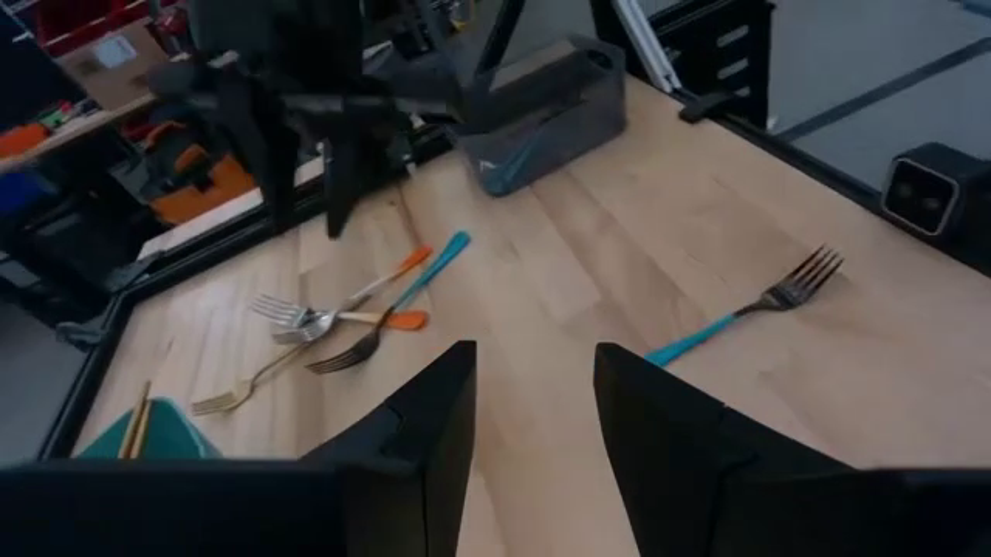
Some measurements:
**In the photo, is the utensil located at x=360, y=353 further right or further left than the fork located at x=793, y=291?**
Left.

**Would a 500 millimeters advance of the gripper push its fingertips past the spot where they're even with the fork located at x=793, y=291? Reply YES or NO.**
YES.

